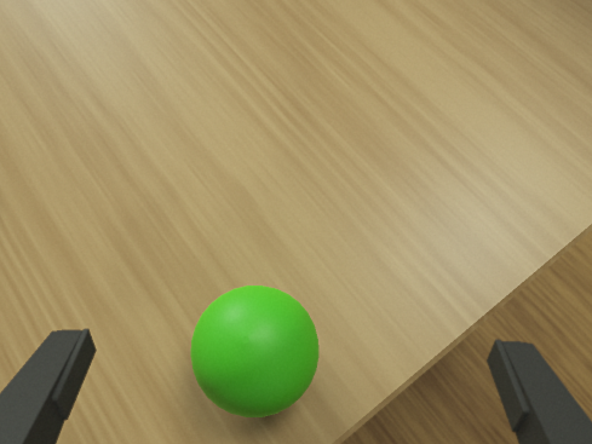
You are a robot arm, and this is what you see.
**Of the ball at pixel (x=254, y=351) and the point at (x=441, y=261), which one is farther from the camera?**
the point at (x=441, y=261)

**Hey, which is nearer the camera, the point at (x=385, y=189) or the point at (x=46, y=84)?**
the point at (x=385, y=189)

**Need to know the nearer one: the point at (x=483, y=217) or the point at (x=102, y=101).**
the point at (x=483, y=217)

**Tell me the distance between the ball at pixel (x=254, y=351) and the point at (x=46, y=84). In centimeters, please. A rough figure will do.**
18 cm

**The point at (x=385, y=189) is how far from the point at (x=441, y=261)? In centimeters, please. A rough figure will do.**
4 cm

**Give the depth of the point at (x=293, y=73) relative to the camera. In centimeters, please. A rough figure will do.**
23 cm

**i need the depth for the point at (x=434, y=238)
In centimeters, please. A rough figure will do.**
20 cm

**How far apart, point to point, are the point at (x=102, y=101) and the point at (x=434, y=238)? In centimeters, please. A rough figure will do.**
17 cm

